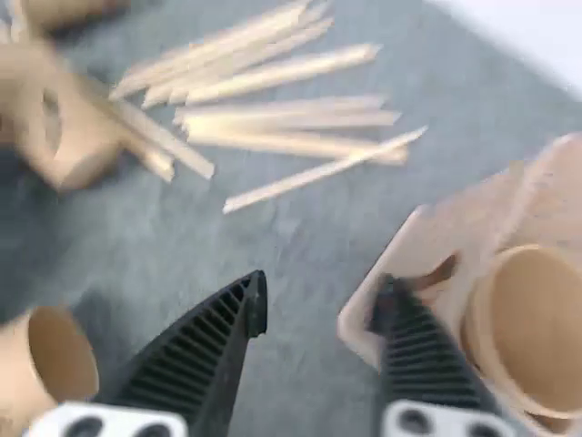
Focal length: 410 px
quick q: the surface at (567, 61) under 100 centimetres from the cam?
Options: No | Yes
Yes
By how much does the camera's distance to the surface at (101, 339) exceed its distance to the surface at (228, 353)?
Options: 39.0 centimetres | 18.7 centimetres
18.7 centimetres
How far is the surface at (82, 262) from where the picture was taken?
Options: 76.2 centimetres | 29.5 centimetres | 122.3 centimetres | 47.4 centimetres
29.5 centimetres
Of the surface at (26, 354) and the surface at (205, 378), which has the smaller depth?
Options: the surface at (26, 354) | the surface at (205, 378)
the surface at (205, 378)
What is the direct line distance between the surface at (115, 131) and the surface at (101, 339)?
Options: 7.5 centimetres | 3.9 centimetres | 14.4 centimetres | 27.6 centimetres
14.4 centimetres
Work out how far the surface at (115, 131) is from the camera's viewpoint.
Options: 61.3 centimetres | 133.5 centimetres | 290.7 centimetres | 28.2 centimetres
28.2 centimetres
